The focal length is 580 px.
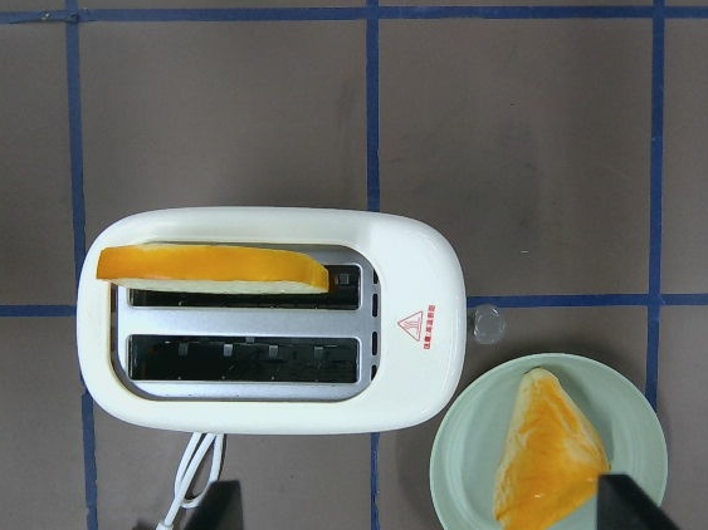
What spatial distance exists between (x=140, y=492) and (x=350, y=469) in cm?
18.1

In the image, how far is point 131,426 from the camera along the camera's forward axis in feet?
1.643

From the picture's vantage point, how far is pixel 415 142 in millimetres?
486

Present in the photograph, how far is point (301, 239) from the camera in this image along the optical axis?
12.94 inches

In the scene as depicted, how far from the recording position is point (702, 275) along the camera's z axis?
48.9cm

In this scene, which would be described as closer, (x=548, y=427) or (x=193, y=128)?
(x=548, y=427)

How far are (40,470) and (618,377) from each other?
492 millimetres

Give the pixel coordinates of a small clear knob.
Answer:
(488, 322)

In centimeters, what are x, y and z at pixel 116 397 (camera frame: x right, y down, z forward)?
(-13.2, 7.4, 32.7)

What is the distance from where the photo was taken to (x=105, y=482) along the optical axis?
0.504 meters

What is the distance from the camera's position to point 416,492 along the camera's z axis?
50.0 cm

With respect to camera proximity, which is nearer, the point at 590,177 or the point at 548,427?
the point at 548,427

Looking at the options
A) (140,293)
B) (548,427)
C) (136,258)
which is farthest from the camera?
(548,427)

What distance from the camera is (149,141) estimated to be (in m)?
0.488

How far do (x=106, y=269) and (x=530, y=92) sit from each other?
0.366m

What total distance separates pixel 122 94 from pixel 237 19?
0.366 ft

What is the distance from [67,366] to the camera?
1.637 ft

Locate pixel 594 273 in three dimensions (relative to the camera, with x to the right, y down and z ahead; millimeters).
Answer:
(204, 7, 490)
